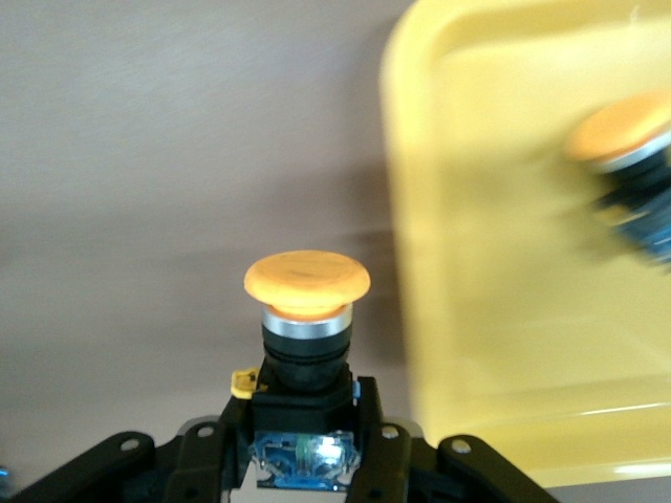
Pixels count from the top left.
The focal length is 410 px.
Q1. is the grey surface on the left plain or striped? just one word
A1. plain

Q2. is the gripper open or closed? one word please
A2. closed

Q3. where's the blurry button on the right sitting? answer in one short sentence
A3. it's in the yellow tray.

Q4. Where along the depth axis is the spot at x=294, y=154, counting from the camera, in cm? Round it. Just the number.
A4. 20

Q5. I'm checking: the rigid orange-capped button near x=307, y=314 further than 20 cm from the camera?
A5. No

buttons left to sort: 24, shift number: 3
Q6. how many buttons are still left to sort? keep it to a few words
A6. 24 buttons

